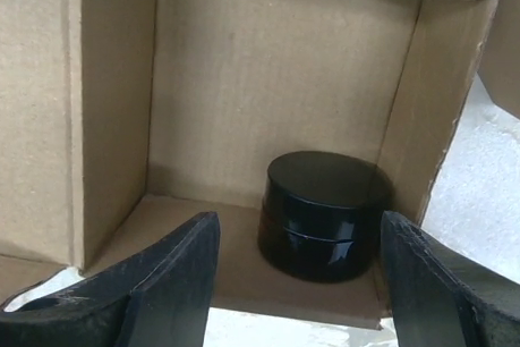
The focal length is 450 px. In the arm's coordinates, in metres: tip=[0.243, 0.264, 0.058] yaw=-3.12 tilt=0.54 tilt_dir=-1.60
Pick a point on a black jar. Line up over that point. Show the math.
Black jar: pixel (322, 214)
Where the gripper would land: (299, 220)
Gap right in the image ≈ 0.007 m
Gap up in the image ≈ 0.003 m
Image right, in the arm's axes = (cos(yaw), sin(yaw)) = (cos(-3.12), sin(-3.12)) = (-1.000, -0.022)
Image up, in the arm's axes = (-sin(yaw), cos(yaw)) = (0.022, -1.000)
Move = gap right × image right + gap up × image up = 0.007 × (-1.000, -0.022) + 0.003 × (0.022, -1.000) = (-0.007, -0.003) m
Goal = tip + move = (0.243, 0.264) + (-0.007, -0.003) = (0.236, 0.261) m
Distance to move = √((-0.007)² + (-0.003)²) = 0.008 m
Lined up already (within 0.02 m)? 0.008 < 0.02, so yes
